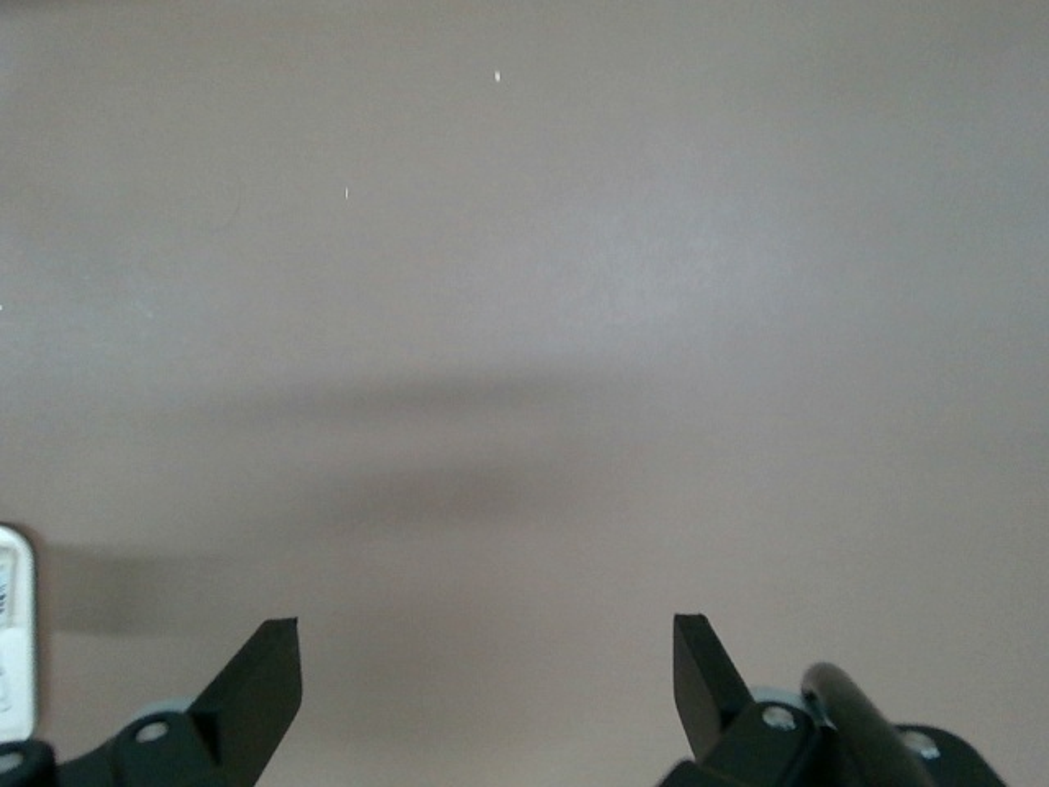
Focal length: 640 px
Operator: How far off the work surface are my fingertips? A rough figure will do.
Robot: about 38 cm
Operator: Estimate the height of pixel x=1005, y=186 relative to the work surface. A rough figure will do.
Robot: about 0 cm
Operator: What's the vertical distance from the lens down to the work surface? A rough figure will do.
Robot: about 54 cm
